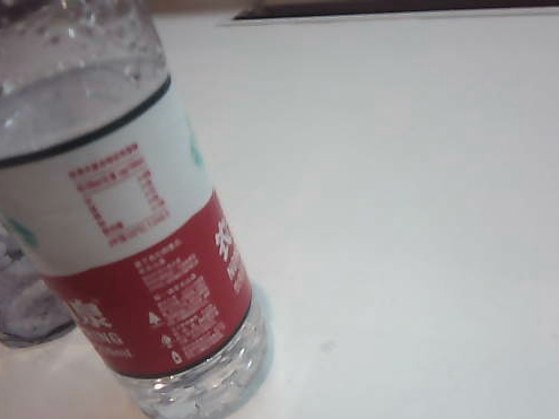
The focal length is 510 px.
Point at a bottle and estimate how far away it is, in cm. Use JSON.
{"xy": [67, 123], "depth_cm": 12.1}
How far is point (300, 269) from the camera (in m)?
0.265
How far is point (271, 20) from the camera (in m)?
0.597
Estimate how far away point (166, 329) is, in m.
0.165
